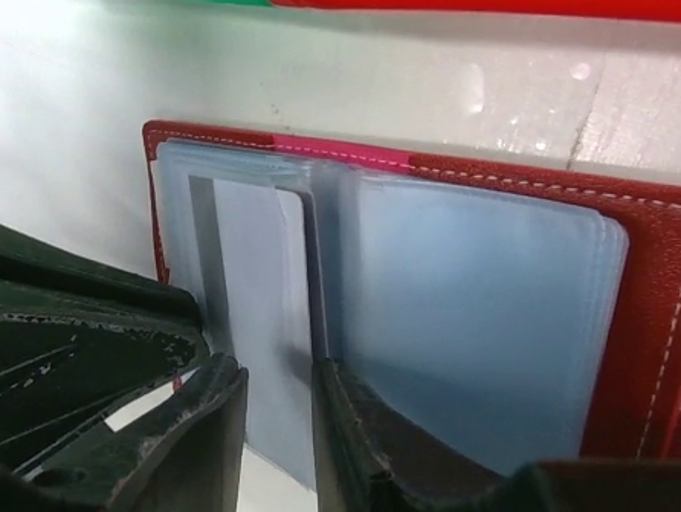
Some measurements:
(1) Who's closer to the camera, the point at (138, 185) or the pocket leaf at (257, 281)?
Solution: pocket leaf at (257, 281)
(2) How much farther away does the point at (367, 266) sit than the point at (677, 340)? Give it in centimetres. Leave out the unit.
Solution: 3.5
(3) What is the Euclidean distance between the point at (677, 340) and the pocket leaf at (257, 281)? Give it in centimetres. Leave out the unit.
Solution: 10.1
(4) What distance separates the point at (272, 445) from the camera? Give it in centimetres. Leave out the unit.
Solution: 18.0
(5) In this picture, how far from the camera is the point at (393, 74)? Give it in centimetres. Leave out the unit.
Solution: 13.6
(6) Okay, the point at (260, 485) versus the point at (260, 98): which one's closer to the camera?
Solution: point at (260, 98)
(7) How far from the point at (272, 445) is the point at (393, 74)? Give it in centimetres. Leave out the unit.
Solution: 11.3
